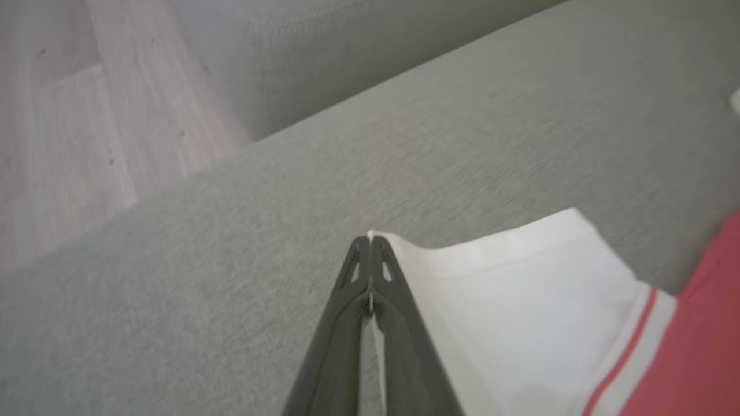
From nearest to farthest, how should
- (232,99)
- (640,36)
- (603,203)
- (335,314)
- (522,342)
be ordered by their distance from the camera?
(335,314), (522,342), (603,203), (640,36), (232,99)

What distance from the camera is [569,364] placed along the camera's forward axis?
122 millimetres

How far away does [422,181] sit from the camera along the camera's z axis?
166mm

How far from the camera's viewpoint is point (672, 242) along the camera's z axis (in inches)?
5.74

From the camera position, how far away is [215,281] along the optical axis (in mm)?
146

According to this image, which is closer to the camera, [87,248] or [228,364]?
[228,364]

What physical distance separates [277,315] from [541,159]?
0.569 feet

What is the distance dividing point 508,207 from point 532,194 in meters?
0.017

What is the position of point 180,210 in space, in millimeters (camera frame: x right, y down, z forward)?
(-117, -6, 173)

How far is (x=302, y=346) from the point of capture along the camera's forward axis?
0.430 feet

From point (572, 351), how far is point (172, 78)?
900mm

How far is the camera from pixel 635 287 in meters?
0.132

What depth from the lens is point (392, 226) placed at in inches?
6.07

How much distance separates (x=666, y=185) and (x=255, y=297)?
0.792ft

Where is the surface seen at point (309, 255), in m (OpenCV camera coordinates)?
(-0.032, 0.019, 0.149)

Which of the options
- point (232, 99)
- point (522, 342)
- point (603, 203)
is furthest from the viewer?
point (232, 99)

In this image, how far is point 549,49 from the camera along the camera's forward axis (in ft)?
0.715

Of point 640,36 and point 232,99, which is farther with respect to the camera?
point 232,99

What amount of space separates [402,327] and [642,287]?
14.1cm

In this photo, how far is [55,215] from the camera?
549 mm

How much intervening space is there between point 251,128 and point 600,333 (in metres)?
0.409

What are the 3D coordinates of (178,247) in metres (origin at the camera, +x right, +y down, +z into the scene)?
(-0.109, 0.015, 0.159)

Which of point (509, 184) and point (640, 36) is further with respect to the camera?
point (640, 36)
